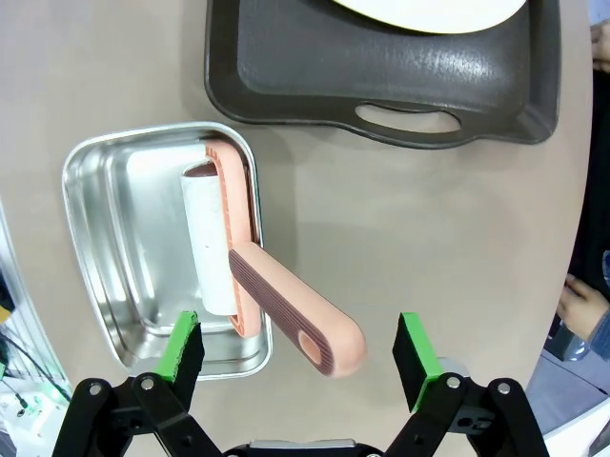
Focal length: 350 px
distance camera the handle at pixel (x=294, y=319)
1) 14 cm
2) 10 cm
=> 1
Compute the depth of the surface at (x=358, y=76) in camera coordinates.
1) 16 cm
2) 23 cm
=> 2
From the camera, how far is the surface at (x=103, y=338)?
1) 28 cm
2) 18 cm
3) 44 cm
=> 1
